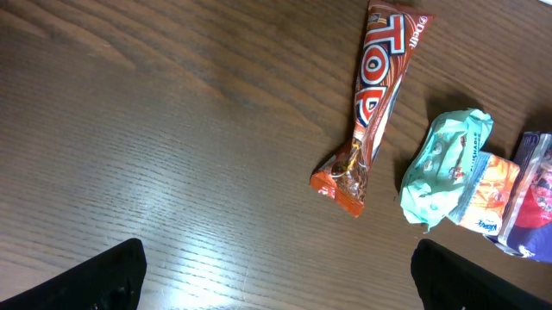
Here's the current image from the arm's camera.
<question>Give me a length estimate for the green packet seen at 435,179. In cm, please. Reply in plain English.</question>
<answer>Approximately 10.7 centimeters.</answer>
<question>What's the camera depth reading for the green packet seen at 435,179 (cm)? Reply in plain English.</question>
<answer>About 24.0 centimeters.</answer>
